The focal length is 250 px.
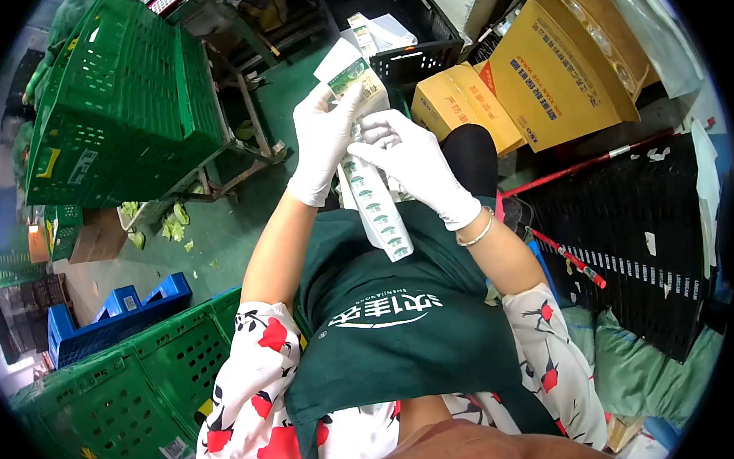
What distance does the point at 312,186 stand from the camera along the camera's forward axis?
0.278m

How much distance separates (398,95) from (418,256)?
769 mm

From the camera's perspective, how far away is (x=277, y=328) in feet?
0.905

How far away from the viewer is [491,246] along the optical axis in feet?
0.947

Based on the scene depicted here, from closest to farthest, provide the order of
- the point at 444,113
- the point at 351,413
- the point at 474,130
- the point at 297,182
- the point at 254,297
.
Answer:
the point at 351,413 → the point at 297,182 → the point at 254,297 → the point at 474,130 → the point at 444,113

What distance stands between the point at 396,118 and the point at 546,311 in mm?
312

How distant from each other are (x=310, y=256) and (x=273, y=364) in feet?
1.173

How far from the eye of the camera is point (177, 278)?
1226 millimetres

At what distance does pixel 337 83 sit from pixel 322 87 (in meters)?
0.018

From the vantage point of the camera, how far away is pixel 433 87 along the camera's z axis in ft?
2.327

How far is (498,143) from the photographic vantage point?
707mm

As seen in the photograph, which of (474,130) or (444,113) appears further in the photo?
(444,113)

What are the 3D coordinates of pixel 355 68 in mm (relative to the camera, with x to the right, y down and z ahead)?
(-11, -184, 247)

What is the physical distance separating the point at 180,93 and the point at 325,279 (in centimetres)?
67.8

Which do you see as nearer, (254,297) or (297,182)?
(297,182)

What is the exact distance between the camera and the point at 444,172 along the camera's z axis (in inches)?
10.29

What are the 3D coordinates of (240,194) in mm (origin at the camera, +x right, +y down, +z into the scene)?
(-666, -187, 1204)

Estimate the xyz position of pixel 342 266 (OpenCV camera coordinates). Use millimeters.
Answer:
(-52, 80, 540)

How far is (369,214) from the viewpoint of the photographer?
13.38 inches

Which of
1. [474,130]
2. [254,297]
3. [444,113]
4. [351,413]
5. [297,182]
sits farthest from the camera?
[444,113]

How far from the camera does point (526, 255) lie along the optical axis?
30.6cm

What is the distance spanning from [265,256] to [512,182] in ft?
3.705
